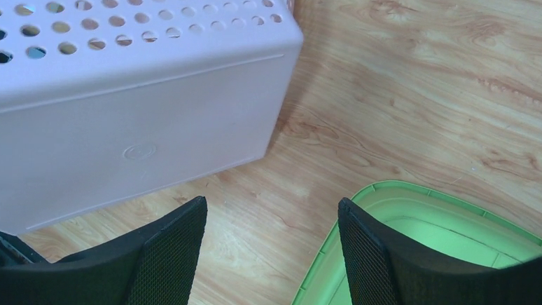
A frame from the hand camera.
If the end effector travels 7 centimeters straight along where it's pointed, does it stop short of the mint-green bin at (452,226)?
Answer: no
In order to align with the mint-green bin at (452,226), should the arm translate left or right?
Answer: right
